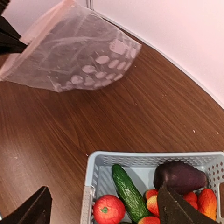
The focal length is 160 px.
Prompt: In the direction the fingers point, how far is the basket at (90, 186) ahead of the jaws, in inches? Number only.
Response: 4.4

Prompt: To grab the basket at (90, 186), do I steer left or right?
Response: left

